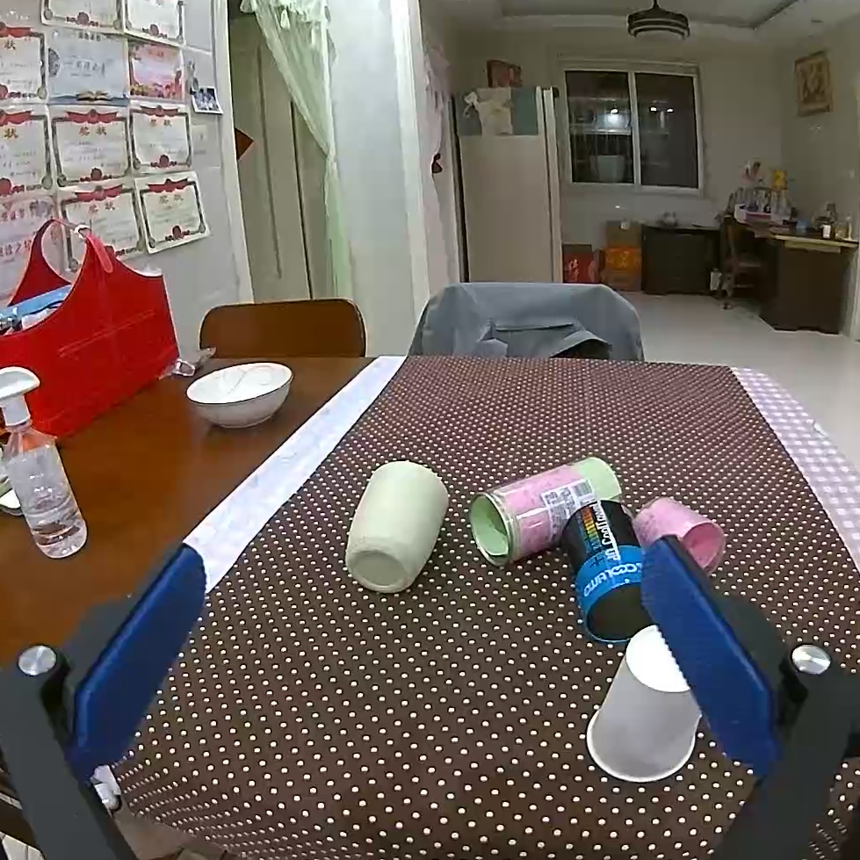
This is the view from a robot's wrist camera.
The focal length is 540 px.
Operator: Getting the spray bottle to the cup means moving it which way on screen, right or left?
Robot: right
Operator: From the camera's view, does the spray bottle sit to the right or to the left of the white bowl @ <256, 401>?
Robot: left
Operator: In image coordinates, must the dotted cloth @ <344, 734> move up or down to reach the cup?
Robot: up
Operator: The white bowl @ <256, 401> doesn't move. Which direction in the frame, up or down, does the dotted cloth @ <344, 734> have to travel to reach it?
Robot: up
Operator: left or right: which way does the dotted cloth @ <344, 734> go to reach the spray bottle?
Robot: left
